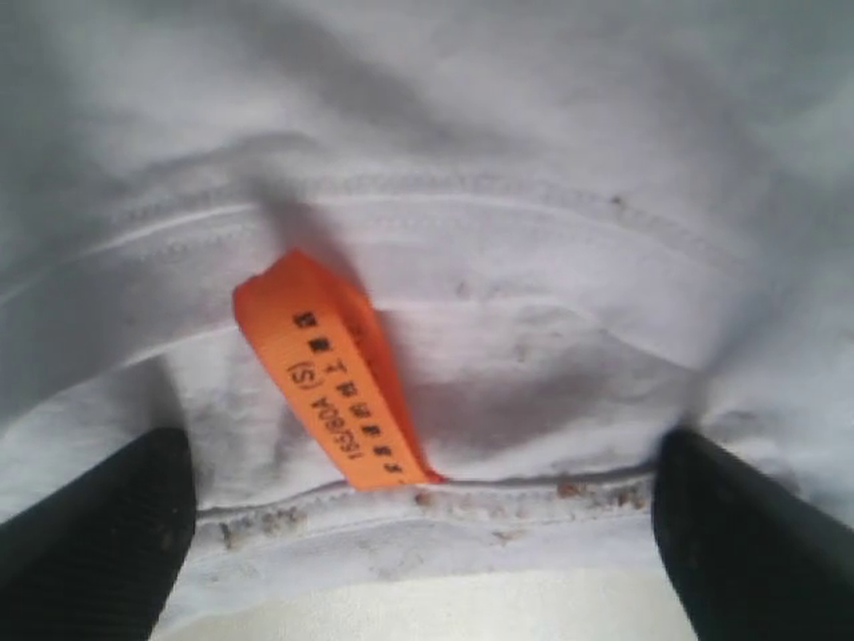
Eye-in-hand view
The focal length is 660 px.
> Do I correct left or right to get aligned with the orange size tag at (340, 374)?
Left
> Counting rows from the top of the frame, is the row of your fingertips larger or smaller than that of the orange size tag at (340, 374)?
Larger
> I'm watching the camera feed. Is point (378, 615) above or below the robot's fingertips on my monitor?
Below
